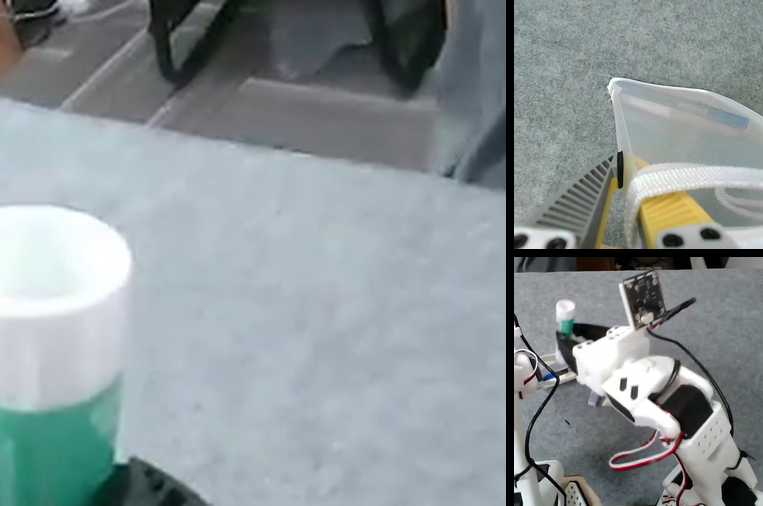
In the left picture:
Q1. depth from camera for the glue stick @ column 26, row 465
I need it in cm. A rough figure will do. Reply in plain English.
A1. The camera is 11 cm from the glue stick @ column 26, row 465.

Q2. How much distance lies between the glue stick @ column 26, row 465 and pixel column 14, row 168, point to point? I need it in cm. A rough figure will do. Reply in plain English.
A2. Straight line: 56 cm.

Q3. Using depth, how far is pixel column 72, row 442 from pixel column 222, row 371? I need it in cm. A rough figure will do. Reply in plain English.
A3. roughly 39 cm

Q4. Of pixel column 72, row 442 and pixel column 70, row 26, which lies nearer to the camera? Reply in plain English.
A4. The nearer one is pixel column 72, row 442.

